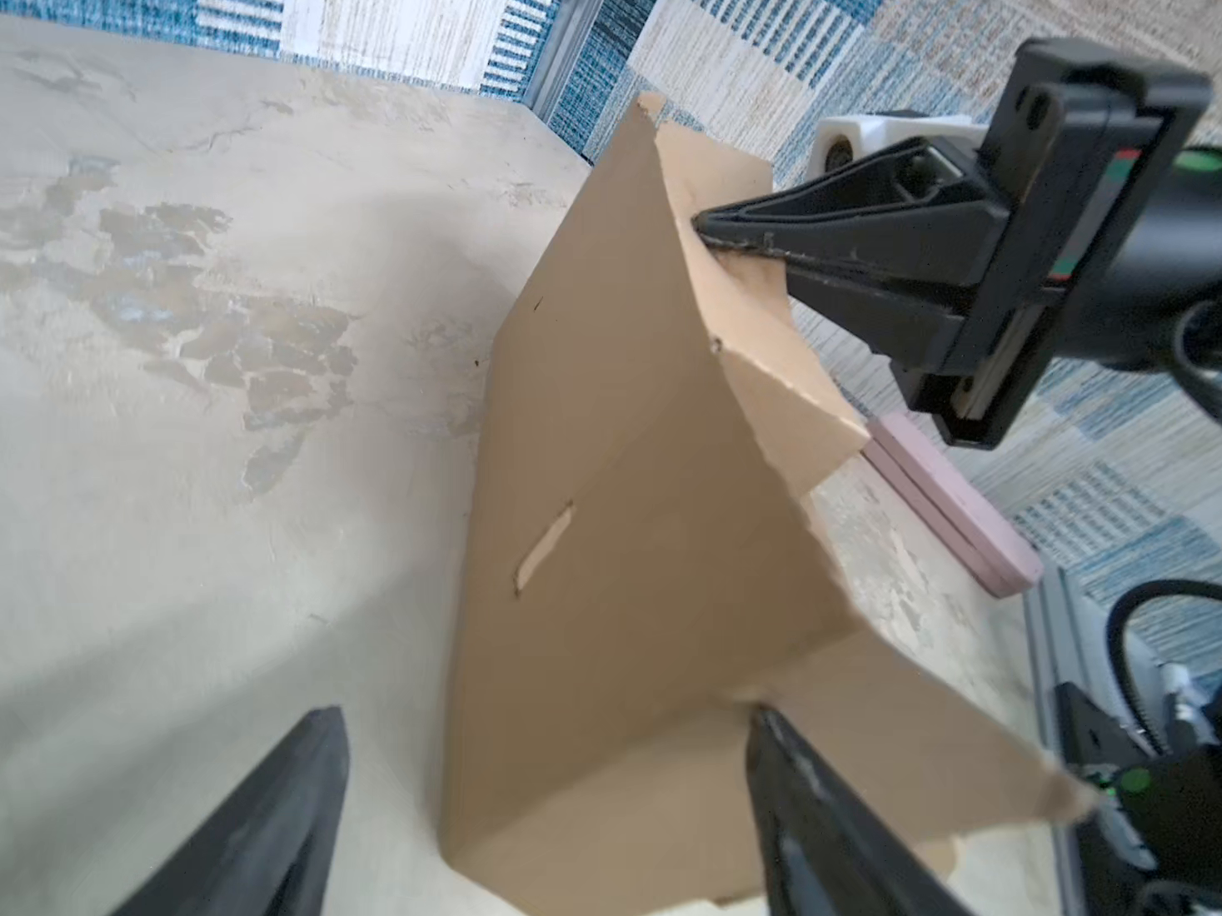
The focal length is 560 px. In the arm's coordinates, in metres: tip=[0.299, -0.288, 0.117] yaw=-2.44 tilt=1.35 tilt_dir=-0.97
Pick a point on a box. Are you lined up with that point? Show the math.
Box: pixel (596, 629)
Spot straight below the gripper: (380, 894)
Error right in the picture ≈ 0.021 m
Error up in the picture ≈ 0.031 m
Picture right, in the arm's axes = (cos(yaw), sin(yaw)) = (cos(-2.44), sin(-2.44)) = (-0.764, -0.645)
Picture up, in the arm's axes = (-sin(yaw), cos(yaw)) = (0.645, -0.764)
Move = error right * picture right + error up * picture up = 0.021 * (-0.764, -0.645) + 0.031 * (0.645, -0.764) = (0.004, -0.037) m
Goal = tip + move = (0.299, -0.288) + (0.004, -0.037) = (0.303, -0.325) m
Distance to move = sqrt(0.004^2 + (-0.037)^2) = 0.037 m
Lined up (within 0.02 m)? 0.037 >= 0.02, so no
